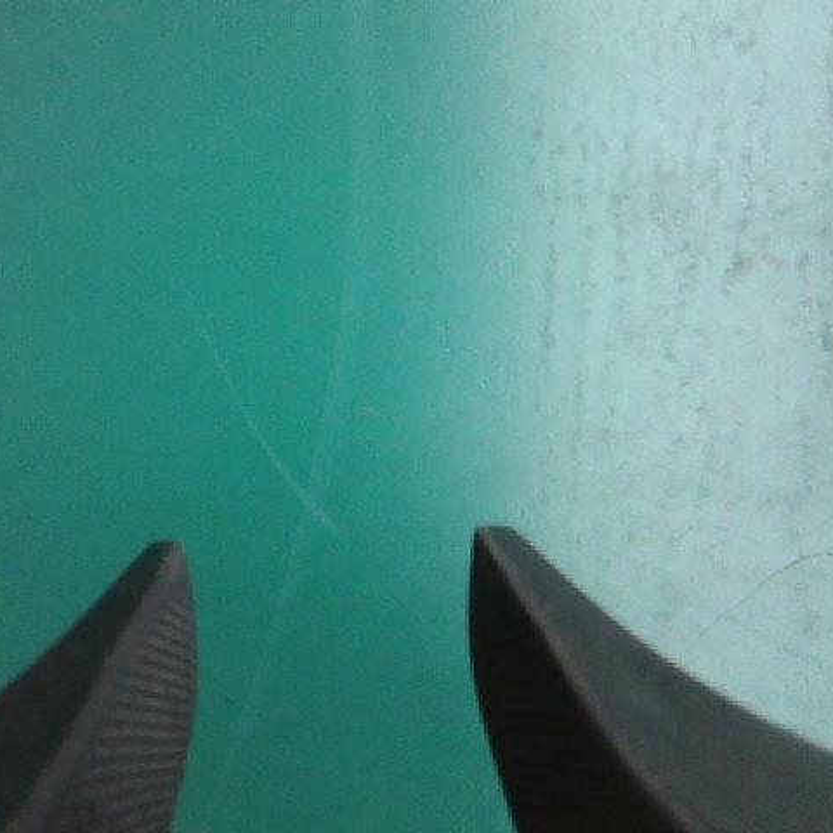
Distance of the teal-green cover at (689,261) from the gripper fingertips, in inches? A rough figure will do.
8
